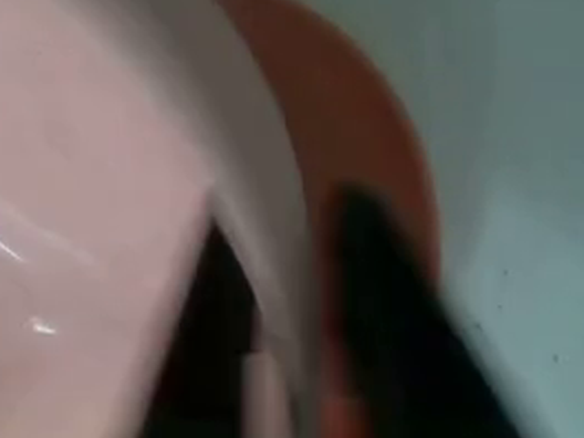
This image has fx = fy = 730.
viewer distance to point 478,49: 17.9 cm.
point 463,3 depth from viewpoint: 18.1 cm.
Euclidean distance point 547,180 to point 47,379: 12.0 cm.
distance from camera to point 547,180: 16.6 cm.
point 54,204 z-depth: 15.1 cm.
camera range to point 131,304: 15.2 cm.
